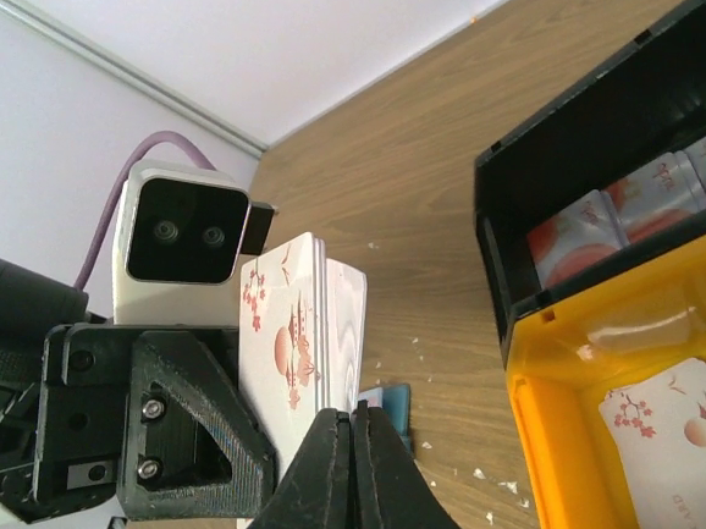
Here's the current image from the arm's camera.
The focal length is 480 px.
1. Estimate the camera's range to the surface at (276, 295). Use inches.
Close to 5.2 inches.
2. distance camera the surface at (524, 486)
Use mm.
The depth is 274 millimeters.
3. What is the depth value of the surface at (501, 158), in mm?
Looks like 292 millimeters.
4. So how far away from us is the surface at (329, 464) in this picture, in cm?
I'd say 6.9 centimeters.
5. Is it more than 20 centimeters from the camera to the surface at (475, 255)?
yes
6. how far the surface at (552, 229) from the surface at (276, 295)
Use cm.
Around 24.4 centimeters, point to point.
